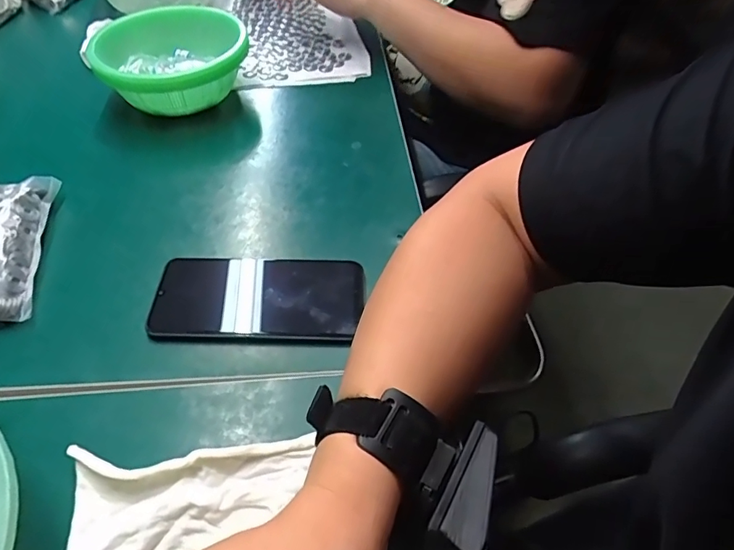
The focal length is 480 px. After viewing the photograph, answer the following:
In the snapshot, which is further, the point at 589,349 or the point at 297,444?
the point at 589,349

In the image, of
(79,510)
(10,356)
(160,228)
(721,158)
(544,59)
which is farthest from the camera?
(544,59)

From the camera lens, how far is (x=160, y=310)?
1.123ft

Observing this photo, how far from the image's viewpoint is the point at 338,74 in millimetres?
568

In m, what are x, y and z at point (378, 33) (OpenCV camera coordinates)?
(0.012, -0.296, 0.596)

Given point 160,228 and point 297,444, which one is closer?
point 297,444

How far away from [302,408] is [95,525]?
13.0cm

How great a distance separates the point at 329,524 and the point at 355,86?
0.48 m

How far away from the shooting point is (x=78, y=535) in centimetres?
24.9

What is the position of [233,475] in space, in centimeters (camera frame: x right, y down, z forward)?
(-7.8, 11.6, 27.4)

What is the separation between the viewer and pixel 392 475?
0.735 ft

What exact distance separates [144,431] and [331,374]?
12.4 centimetres

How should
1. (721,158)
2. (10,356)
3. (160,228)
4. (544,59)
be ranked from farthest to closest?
1. (544,59)
2. (160,228)
3. (10,356)
4. (721,158)

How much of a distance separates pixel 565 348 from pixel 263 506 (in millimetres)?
1060

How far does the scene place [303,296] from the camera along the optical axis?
35.2 centimetres

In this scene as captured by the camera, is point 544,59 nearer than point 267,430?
No

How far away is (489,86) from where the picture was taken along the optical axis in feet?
1.74

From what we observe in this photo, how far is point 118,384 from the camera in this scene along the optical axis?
311 millimetres

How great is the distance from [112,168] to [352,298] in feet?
0.91

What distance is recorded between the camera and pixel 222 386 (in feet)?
1.03

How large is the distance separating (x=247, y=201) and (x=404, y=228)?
0.14 metres

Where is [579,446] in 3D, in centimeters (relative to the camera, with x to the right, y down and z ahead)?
(18.6, 15.1, 44.5)

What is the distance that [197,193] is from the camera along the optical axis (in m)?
0.43
